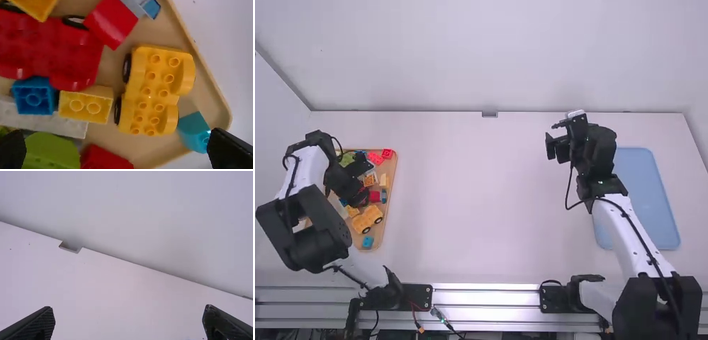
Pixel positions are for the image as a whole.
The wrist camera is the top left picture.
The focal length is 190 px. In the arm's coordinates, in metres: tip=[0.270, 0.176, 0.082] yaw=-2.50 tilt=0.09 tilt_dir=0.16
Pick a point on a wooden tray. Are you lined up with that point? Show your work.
Wooden tray: at (166, 24)
Going straight down, the gripper lands at: (125, 66)
Offset right in the picture ≈ 0.037 m
Offset up in the picture ≈ 0.037 m
Picture right, in the arm's axes = (cos(yaw), sin(yaw)) = (cos(-2.50), sin(-2.50)) = (-0.801, -0.598)
Picture up, in the arm's axes = (-sin(yaw), cos(yaw)) = (0.598, -0.801)
Move = offset right · picture right + offset up · picture up = 0.037 · (-0.801, -0.598) + 0.037 · (0.598, -0.801) = (-0.008, -0.052) m
Target = tip + move = (0.270, 0.176) + (-0.008, -0.052) = (0.262, 0.124) m
Distance to move = √((-0.008)² + (-0.052)²) = 0.053 m
Lined up (within 0.02 m)? 0.053 ≥ 0.02, so no
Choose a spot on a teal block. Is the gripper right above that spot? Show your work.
Teal block: at (193, 132)
Going straight down, the gripper lands at: (125, 66)
Offset right in the picture ≈ 0.074 m
Offset up in the picture ≈ -0.074 m
Picture right, in the arm's axes = (cos(yaw), sin(yaw)) = (cos(-2.50), sin(-2.50)) = (-0.801, -0.598)
Picture up, in the arm's axes = (-sin(yaw), cos(yaw)) = (0.598, -0.801)
Move = offset right · picture right + offset up · picture up = 0.074 · (-0.801, -0.598) + (-0.074) · (0.598, -0.801) = (-0.104, 0.015) m
Target = tip + move = (0.270, 0.176) + (-0.104, 0.015) = (0.166, 0.191) m
Distance to move = √((-0.104)² + 0.015²) = 0.105 m
Lined up (within 0.02 m)? 0.105 ≥ 0.02, so no
